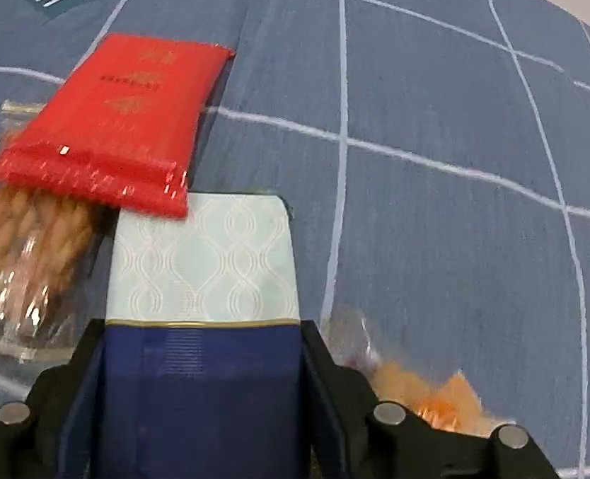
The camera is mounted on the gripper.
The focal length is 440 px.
<question>closer to camera: the navy-and-mint packet at (201,362) or the blue checked tablecloth at (456,122)?
a: the blue checked tablecloth b: the navy-and-mint packet</question>
<answer>b: the navy-and-mint packet</answer>
<question>hey which is further back, the red packet at (124,122) or the point at (518,252)
a: the point at (518,252) b: the red packet at (124,122)</question>
<answer>a: the point at (518,252)</answer>
<question>Report the point-to-point distance between the blue checked tablecloth at (456,122) and the red packet at (124,122).
a: 157 millimeters b: 80 millimeters</question>
<answer>a: 157 millimeters</answer>
<question>If I'm looking through this camera, how far away is the point at (385,329)?
a: 104 millimeters b: 52 millimeters c: 74 millimeters d: 146 millimeters</question>
<answer>d: 146 millimeters</answer>
